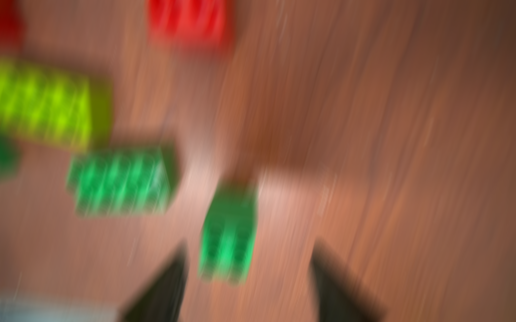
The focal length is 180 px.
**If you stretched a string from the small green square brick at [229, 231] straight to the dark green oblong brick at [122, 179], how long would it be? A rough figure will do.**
0.08 m.

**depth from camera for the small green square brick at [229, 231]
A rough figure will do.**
0.11 m.

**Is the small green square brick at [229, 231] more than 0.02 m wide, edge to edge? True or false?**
True.

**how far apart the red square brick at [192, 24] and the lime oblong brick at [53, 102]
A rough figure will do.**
0.10 m.

